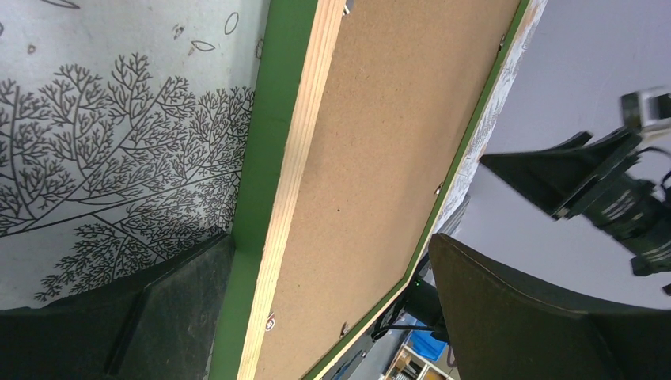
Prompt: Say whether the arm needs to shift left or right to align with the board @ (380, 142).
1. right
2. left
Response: 1

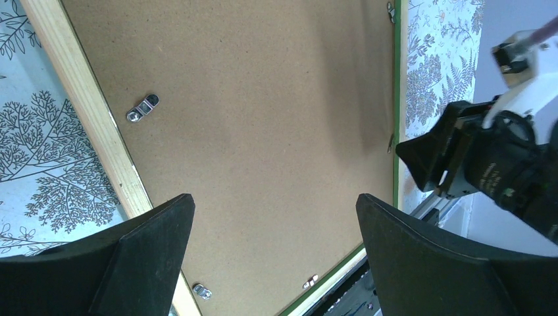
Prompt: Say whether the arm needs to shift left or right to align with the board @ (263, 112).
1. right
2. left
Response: 2

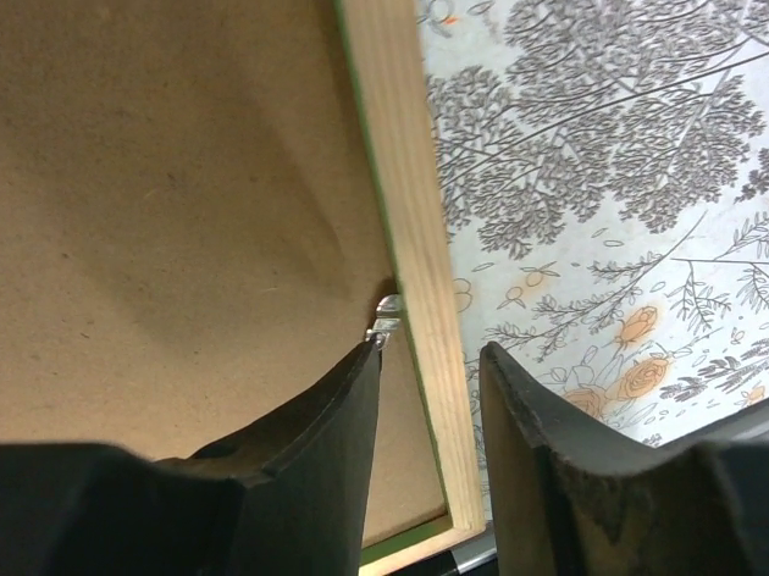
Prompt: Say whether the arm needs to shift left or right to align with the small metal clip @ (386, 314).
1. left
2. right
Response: 1

